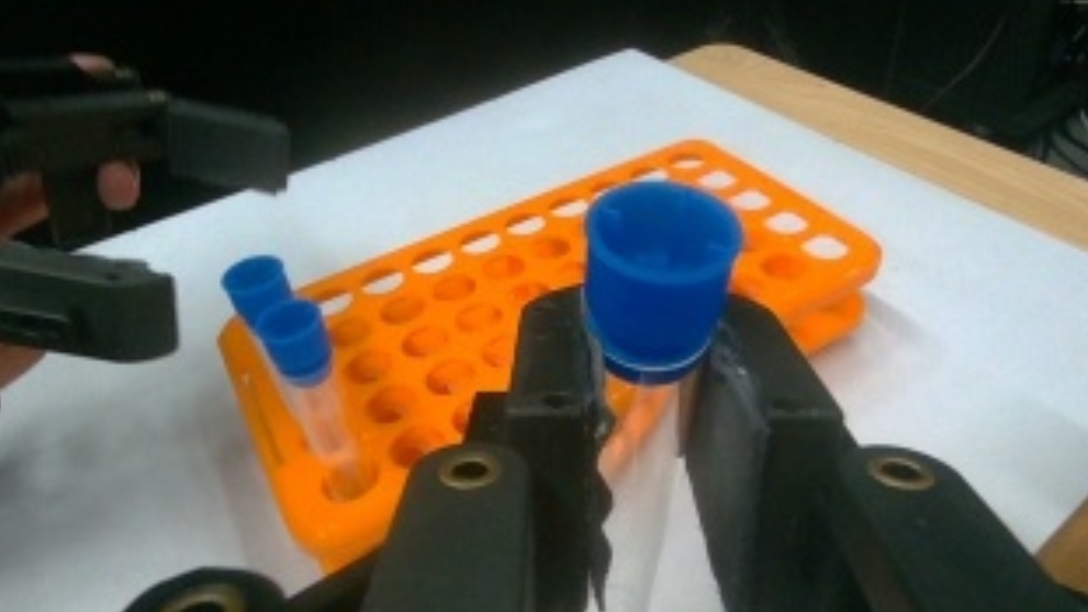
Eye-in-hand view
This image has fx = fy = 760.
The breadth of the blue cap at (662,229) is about 0.5in.
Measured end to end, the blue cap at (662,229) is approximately 0.8in.
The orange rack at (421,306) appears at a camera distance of 11.8in.
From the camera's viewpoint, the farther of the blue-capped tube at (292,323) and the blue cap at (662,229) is the blue-capped tube.
